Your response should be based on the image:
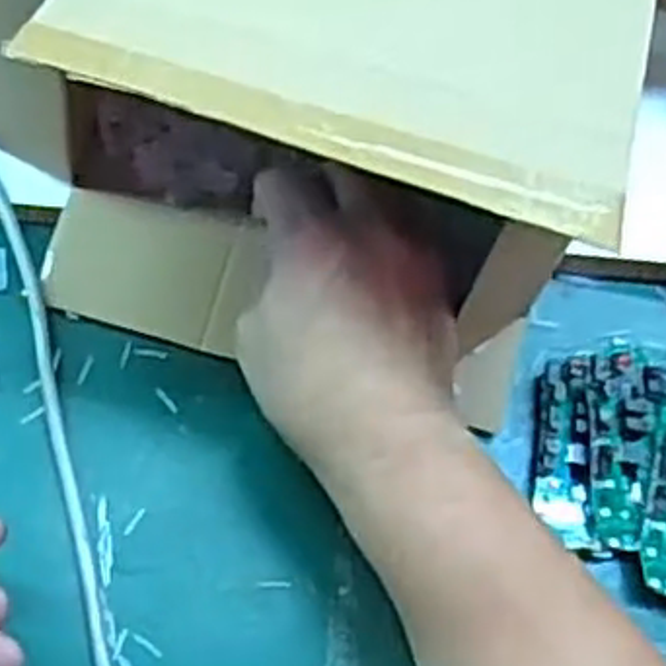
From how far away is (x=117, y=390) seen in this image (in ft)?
1.705

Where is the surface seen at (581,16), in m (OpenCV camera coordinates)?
(0.097, -0.125, 0.485)

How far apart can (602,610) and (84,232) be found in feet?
0.940

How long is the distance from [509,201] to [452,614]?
0.494ft

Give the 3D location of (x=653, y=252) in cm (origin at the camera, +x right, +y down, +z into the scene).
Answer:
(15.5, -3.8, 59.1)

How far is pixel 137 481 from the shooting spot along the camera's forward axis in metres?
0.499

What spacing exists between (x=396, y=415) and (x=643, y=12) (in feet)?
0.635

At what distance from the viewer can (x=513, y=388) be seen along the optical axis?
55.0cm

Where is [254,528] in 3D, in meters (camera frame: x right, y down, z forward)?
(-0.035, 0.086, 0.499)

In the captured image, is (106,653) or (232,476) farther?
(232,476)

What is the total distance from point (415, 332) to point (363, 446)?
0.178 ft

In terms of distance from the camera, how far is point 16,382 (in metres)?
0.510

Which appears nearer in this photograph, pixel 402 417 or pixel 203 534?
pixel 402 417

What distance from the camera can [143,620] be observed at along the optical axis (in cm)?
47.0

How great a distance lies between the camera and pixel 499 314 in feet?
1.785

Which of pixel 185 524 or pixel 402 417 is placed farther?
pixel 185 524

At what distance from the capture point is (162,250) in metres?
0.551

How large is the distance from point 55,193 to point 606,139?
25.4cm

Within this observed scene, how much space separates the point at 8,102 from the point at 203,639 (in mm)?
258

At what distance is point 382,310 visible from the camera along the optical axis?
0.453 meters

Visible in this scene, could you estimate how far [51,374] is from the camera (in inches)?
19.98
